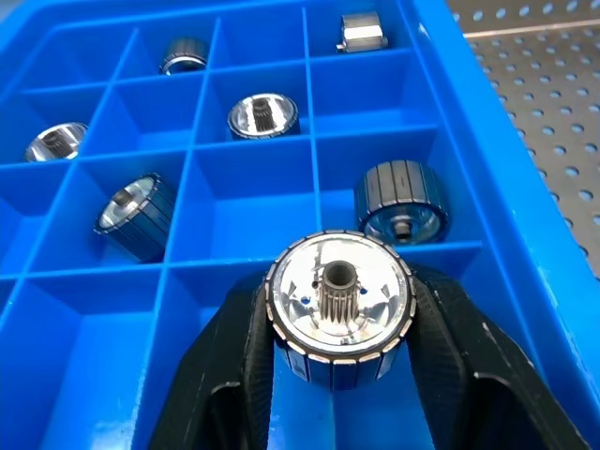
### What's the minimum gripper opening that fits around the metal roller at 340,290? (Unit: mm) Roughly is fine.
34 mm

